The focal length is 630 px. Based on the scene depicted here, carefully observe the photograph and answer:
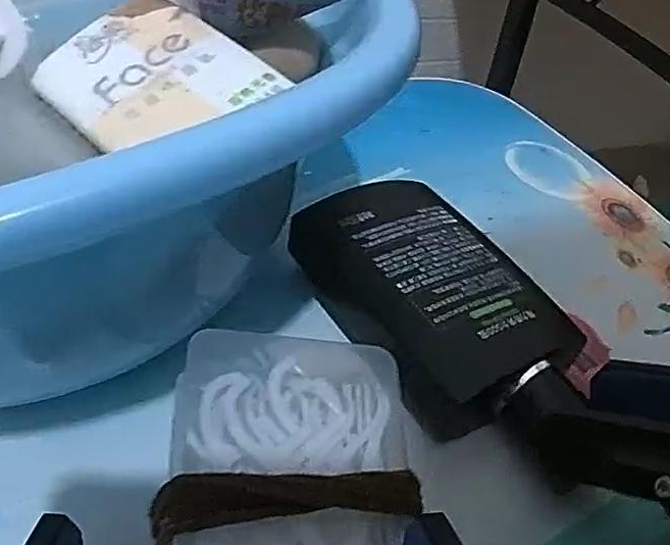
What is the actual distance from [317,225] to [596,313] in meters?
0.113

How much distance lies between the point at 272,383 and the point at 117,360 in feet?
0.139

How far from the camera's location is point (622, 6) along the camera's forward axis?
0.841 metres

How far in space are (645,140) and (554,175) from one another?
1.328 m

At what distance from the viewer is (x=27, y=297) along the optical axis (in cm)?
11.5

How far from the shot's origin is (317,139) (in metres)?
0.108

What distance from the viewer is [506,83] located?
888 mm

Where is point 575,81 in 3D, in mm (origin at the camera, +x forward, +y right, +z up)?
(1150, 486, 389)

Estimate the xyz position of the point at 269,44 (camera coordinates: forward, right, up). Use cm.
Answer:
(16.9, -1.7, 6.5)

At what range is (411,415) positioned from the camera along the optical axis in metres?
0.177

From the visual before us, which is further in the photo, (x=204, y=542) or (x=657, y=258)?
(x=657, y=258)

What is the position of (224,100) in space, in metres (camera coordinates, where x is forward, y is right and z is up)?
(0.143, -0.025, 0.041)

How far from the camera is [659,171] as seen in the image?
149.5cm

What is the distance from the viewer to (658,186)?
56.87 inches

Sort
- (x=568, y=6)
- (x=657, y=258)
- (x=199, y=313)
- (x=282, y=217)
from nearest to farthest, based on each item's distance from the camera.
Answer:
(x=199, y=313) → (x=282, y=217) → (x=657, y=258) → (x=568, y=6)

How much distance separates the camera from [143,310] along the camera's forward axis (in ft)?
0.475

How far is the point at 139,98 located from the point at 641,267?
0.711ft

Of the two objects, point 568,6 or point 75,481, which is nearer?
point 75,481

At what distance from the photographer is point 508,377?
0.164 metres

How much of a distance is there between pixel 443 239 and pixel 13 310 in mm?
135

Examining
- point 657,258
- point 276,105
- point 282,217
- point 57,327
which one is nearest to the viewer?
point 276,105

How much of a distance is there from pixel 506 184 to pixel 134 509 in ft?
0.707
